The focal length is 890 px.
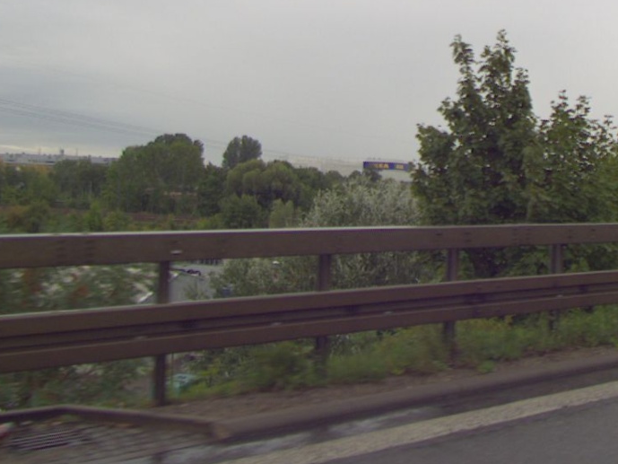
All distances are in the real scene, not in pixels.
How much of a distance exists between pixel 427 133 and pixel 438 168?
26.5 inches

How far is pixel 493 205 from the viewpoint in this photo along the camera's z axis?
49.3 ft

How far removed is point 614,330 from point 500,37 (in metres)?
7.60

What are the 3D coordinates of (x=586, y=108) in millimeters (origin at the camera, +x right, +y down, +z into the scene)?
(4660, -1988, 14504)

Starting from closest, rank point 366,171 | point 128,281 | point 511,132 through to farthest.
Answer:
point 128,281, point 511,132, point 366,171

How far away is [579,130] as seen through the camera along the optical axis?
1476 centimetres

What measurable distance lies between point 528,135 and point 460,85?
4.71ft

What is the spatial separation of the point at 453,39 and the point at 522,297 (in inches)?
339

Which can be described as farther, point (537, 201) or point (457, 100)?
point (457, 100)

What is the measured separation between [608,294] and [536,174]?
215 inches

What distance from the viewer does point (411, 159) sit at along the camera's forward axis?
15196mm

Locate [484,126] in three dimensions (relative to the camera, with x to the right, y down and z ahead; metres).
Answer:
(3.00, -1.71, 14.75)

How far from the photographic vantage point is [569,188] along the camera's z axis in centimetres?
1425

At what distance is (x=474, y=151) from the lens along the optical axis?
14.9 metres

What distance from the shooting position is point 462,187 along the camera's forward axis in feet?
49.4

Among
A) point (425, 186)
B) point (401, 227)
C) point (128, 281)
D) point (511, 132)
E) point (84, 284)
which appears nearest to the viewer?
point (401, 227)

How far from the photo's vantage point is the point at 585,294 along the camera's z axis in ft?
25.9

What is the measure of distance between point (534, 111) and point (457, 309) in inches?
373

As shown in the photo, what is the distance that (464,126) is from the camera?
1479 centimetres

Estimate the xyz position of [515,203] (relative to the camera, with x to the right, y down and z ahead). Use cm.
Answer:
(350, -46, 1468)

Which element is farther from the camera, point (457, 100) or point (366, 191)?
point (366, 191)

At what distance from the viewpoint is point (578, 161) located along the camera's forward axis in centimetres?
1482

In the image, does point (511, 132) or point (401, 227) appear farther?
point (511, 132)
